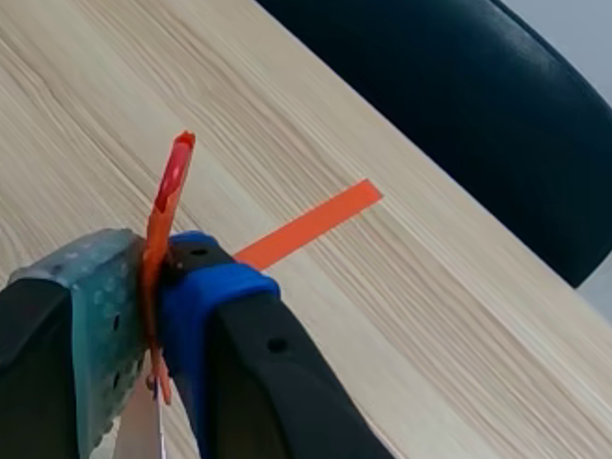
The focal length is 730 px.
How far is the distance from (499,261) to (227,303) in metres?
0.460

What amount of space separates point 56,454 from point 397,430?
356mm

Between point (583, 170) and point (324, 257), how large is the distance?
20.5cm

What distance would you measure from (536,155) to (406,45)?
13.8 centimetres

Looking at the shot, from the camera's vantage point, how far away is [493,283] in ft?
1.714

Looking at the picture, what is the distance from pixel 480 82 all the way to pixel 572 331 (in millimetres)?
204

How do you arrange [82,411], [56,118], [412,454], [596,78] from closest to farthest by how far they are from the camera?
[82,411] → [412,454] → [56,118] → [596,78]

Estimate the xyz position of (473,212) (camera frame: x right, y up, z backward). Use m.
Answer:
(0.123, 0.012, -0.559)

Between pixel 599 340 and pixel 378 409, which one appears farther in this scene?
pixel 599 340

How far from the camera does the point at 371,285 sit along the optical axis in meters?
0.491

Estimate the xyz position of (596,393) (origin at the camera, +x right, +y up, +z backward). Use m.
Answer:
(0.187, -0.106, -0.492)

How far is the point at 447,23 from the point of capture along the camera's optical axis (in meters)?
0.603

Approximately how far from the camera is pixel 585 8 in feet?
3.732

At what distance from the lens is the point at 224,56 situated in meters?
0.586

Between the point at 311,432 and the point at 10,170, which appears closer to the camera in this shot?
the point at 311,432

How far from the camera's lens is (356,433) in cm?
7.3

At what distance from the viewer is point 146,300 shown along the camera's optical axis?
12.2cm

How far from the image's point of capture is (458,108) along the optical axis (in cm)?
59.9

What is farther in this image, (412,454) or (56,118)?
(56,118)

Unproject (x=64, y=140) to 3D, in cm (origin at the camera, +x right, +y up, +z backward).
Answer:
(-16.7, 6.2, -48.9)

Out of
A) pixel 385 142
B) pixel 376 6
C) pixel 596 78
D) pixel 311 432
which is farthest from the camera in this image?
pixel 596 78

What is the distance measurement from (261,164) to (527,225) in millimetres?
209

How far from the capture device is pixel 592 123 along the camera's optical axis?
1.825 ft
